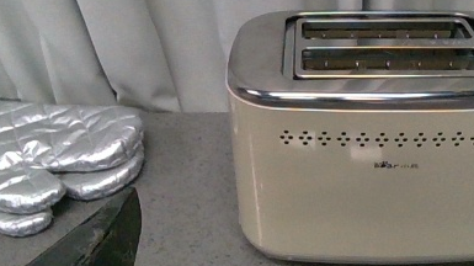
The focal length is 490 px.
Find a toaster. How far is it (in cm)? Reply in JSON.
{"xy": [392, 131], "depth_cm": 33.7}
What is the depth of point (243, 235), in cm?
45.6
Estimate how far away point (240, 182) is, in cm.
39.9
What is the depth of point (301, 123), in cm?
33.8
